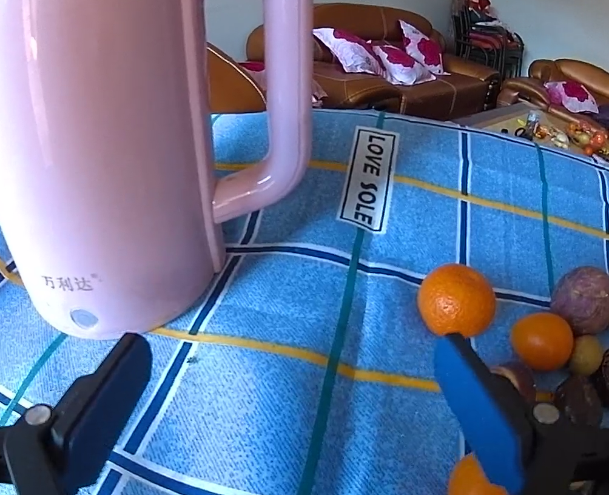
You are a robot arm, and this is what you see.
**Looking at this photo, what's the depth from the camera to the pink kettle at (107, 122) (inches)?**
About 5.1in.

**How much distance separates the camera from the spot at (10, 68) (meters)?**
About 0.096m.

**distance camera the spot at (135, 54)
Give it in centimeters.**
About 12.3cm.

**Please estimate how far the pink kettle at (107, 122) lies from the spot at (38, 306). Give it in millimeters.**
About 125mm.

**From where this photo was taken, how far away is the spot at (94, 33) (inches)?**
About 4.2in.

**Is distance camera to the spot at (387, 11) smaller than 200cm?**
No.

